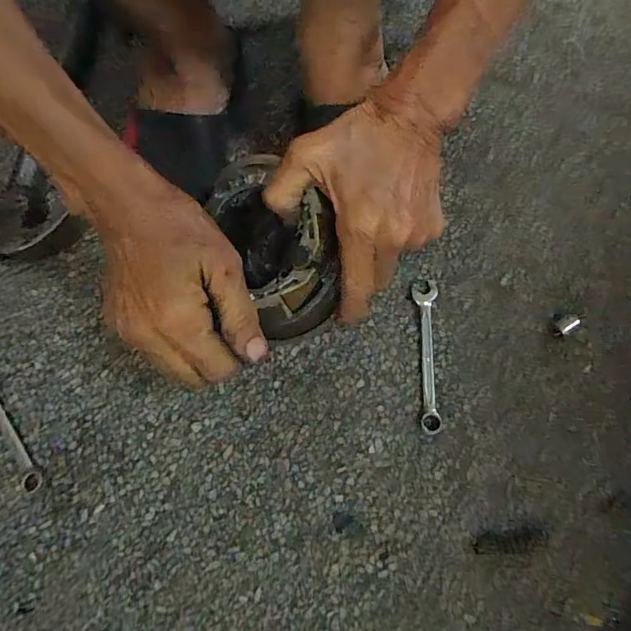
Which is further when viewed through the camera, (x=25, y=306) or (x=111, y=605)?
(x=25, y=306)

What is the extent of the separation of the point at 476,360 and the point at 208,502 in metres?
0.22

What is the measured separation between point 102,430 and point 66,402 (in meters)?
0.04

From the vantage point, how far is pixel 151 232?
251mm

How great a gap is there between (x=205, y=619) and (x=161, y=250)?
250 millimetres

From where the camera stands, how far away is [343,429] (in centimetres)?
35.4

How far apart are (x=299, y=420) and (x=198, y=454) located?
0.256ft

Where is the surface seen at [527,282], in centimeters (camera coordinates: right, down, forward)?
(17.3, -2.7, 37.1)

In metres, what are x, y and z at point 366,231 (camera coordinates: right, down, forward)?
(0.029, -0.048, 0.262)

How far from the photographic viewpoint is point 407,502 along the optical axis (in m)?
0.34

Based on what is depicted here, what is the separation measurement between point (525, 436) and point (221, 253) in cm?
25.2

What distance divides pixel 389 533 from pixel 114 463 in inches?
8.11

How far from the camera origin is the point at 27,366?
1.285ft

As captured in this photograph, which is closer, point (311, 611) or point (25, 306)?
point (311, 611)

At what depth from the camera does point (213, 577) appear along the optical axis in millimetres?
339

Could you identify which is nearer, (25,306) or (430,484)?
(430,484)

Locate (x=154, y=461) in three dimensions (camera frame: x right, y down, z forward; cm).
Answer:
(-11.8, 10.6, 36.2)

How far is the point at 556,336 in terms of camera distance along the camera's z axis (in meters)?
0.35

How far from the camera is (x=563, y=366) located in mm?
347

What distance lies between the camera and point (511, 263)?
14.86 inches

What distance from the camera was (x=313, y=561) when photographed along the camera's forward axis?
33.5 centimetres
